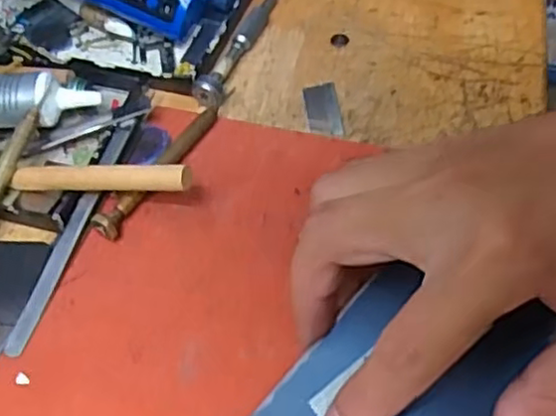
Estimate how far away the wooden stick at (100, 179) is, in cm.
31.8
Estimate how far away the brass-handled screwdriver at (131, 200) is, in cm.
34.1
